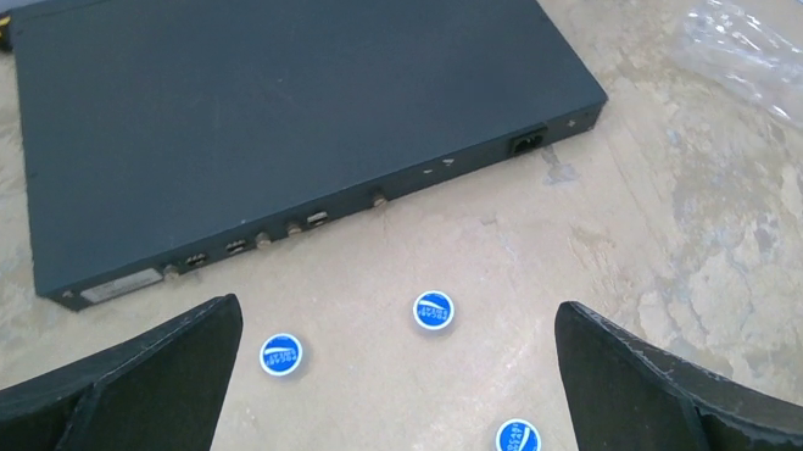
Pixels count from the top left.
### If the blue-and-white cap near (435, 307) were pushed directly away from the blue cap near (280, 356), would it move to the left or right in the image?
A: right
B: left
A

### Looking through the camera, which side of the blue-and-white cap near (435, 307) does the blue cap near (280, 356) sit on, right or left?
A: left
B: right
A

